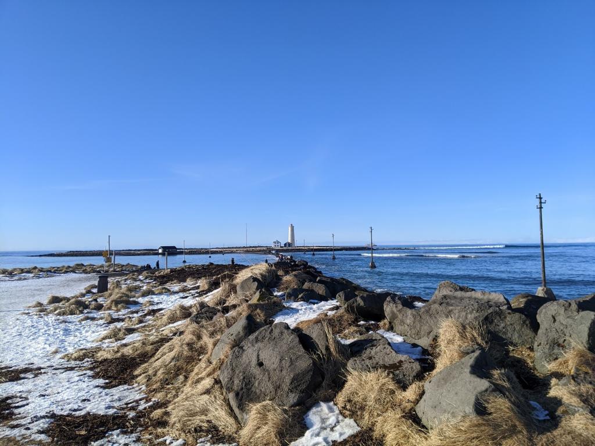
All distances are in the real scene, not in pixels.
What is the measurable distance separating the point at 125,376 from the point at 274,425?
15.9 ft

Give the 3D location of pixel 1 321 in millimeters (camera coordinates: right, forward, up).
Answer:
(-12281, 15039, -4086)

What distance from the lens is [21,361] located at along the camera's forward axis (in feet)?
32.0

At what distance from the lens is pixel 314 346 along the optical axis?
654cm

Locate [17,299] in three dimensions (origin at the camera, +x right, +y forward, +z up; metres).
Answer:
(-16.97, 21.94, -4.62)

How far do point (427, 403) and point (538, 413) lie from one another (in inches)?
48.8

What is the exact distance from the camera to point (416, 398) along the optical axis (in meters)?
5.07

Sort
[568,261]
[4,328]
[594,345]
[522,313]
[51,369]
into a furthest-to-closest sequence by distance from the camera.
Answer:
[568,261]
[4,328]
[51,369]
[522,313]
[594,345]

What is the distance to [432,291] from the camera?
85.0 ft

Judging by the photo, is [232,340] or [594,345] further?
[232,340]

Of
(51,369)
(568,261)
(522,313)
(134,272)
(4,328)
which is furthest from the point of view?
(568,261)

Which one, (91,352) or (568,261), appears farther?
(568,261)

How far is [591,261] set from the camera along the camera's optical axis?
62875mm

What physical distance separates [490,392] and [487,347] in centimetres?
196

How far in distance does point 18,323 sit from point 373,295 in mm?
14339

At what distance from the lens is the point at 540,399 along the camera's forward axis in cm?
458

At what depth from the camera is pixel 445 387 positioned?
15.2 ft

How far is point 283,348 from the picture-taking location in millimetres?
6324

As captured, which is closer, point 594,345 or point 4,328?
point 594,345

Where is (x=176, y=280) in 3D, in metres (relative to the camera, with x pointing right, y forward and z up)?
(-8.40, 25.12, -4.01)

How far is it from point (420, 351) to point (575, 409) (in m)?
2.75

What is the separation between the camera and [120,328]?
12555 millimetres

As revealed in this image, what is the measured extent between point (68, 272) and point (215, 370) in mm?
47156
